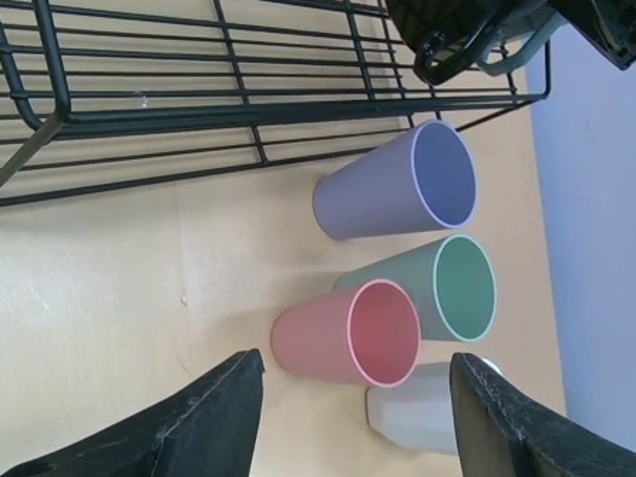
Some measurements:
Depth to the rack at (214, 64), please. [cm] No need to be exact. 44 cm
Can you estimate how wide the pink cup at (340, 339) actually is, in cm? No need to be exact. 7 cm
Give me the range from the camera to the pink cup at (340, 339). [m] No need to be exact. 0.38 m
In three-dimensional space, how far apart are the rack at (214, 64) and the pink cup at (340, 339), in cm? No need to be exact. 24 cm
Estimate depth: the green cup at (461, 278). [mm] 483 mm
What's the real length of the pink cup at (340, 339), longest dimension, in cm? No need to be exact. 12 cm
